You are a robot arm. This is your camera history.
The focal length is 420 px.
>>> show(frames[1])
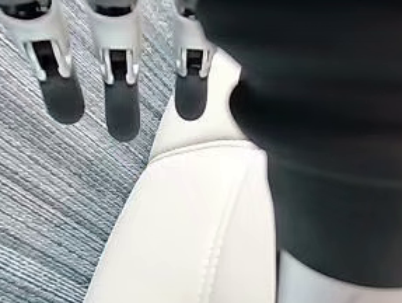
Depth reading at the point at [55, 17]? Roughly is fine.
0.14m.
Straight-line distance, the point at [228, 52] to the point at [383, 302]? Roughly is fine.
0.05m.
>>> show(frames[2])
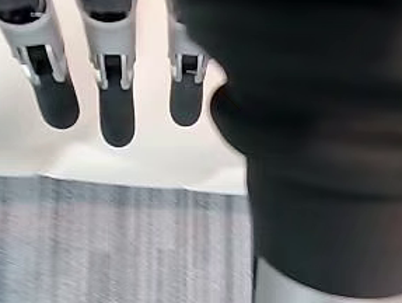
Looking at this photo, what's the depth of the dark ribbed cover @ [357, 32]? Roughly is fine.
0.05m.
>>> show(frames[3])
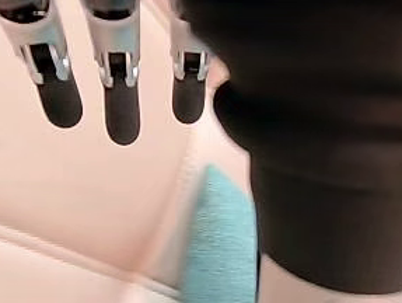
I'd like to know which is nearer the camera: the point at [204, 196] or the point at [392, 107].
The point at [392, 107].
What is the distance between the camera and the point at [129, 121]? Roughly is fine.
0.21m.
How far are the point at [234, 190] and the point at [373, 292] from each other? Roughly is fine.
0.34m.
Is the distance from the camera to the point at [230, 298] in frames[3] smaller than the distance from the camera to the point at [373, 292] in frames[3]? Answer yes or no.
No.
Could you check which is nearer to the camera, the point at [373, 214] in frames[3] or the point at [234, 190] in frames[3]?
The point at [373, 214] in frames[3].
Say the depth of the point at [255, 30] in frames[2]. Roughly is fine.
0.05m.
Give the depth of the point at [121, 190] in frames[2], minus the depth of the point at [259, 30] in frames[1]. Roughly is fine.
0.62m.
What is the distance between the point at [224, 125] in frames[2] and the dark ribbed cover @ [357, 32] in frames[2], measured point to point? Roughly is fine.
0.02m.
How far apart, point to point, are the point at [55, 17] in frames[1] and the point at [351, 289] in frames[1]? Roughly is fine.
0.12m.
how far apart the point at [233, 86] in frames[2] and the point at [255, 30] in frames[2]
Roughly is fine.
0.01m.
